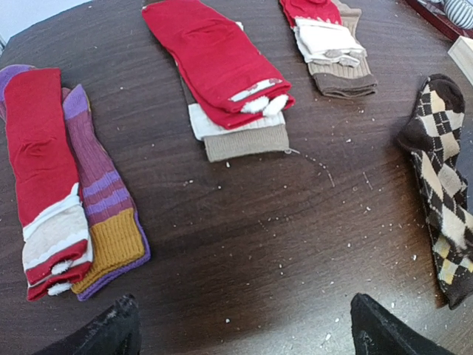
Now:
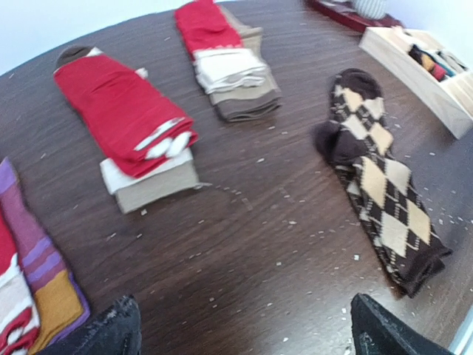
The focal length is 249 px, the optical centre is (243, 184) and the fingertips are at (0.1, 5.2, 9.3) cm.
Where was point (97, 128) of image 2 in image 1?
[189, 71]
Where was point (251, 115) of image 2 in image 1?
[345, 94]
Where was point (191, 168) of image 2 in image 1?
[283, 132]
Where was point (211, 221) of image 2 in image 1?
[295, 189]
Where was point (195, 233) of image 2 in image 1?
[277, 197]
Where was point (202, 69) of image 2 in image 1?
[302, 37]
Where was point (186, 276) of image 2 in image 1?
[260, 238]
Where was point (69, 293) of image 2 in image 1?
[131, 233]
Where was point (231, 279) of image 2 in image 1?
[303, 250]
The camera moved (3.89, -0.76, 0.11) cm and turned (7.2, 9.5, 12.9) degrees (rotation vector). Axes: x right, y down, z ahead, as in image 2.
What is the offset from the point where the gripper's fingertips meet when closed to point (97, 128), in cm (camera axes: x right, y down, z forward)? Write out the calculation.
Same point in image 1: (189, 71)
Lens distortion: too large to triangulate
Depth ≈ 22.5 cm
Right of the camera ≈ -15.2 cm
Down from the camera ≈ -5.9 cm
Offset = (right, down, depth) - fingertips = (-15.2, -5.9, 22.5) - (0.1, 5.2, 9.3) = (-15.3, -11.1, 13.2) cm
Between the fingers? no
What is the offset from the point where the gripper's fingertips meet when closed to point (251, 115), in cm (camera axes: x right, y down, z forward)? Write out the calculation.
Same point in image 1: (345, 94)
Lens distortion: too large to triangulate
Depth ≈ 26.5 cm
Right of the camera ≈ 0.9 cm
Down from the camera ≈ -7.5 cm
Offset = (right, down, depth) - fingertips = (0.9, -7.5, 26.5) - (0.1, 5.2, 9.3) = (0.8, -12.7, 17.2) cm
Between the fingers? no
